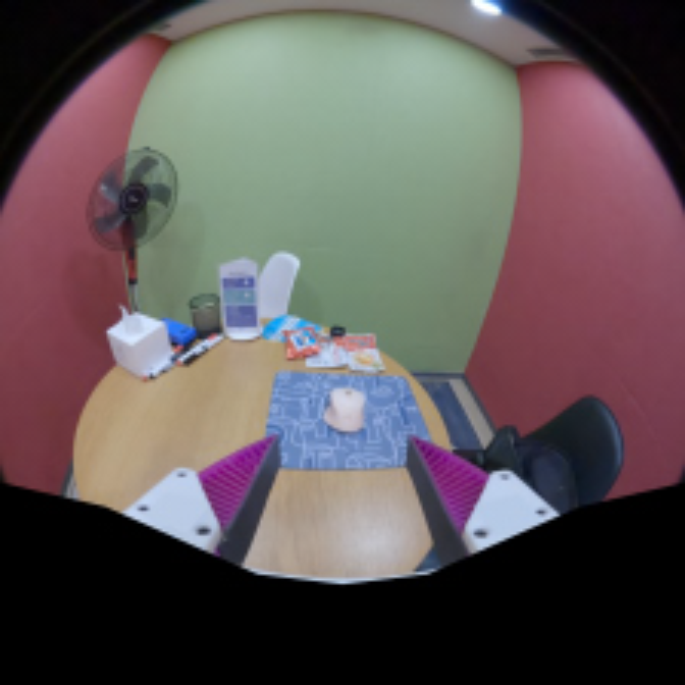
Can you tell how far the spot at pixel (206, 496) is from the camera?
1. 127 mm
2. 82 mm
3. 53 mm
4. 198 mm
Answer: 2
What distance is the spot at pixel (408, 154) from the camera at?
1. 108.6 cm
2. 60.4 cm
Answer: 1
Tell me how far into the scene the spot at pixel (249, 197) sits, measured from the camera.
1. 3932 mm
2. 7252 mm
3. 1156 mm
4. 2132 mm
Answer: 3
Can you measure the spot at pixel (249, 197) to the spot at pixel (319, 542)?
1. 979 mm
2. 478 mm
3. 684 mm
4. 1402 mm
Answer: 4
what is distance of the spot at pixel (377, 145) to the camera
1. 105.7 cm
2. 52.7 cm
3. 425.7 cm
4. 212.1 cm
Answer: 1
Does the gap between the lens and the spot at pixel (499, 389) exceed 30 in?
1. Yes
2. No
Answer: 1
